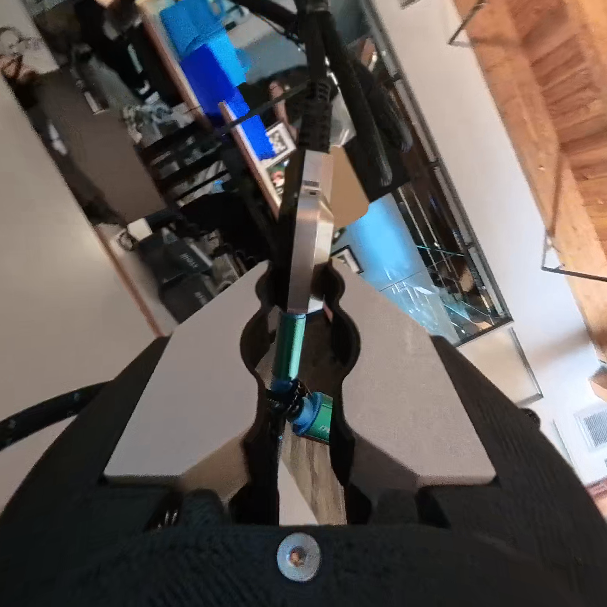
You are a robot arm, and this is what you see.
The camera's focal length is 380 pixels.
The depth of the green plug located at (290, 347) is fourteen centimetres.
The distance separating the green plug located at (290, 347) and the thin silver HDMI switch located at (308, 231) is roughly four centimetres.
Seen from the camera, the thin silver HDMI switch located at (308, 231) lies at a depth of thirteen centimetres.
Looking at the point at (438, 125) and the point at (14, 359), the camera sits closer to the point at (14, 359).
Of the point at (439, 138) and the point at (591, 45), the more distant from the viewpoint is the point at (439, 138).
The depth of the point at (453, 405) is eight centimetres.
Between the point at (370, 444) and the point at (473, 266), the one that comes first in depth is the point at (370, 444).
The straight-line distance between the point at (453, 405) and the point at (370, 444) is two centimetres.
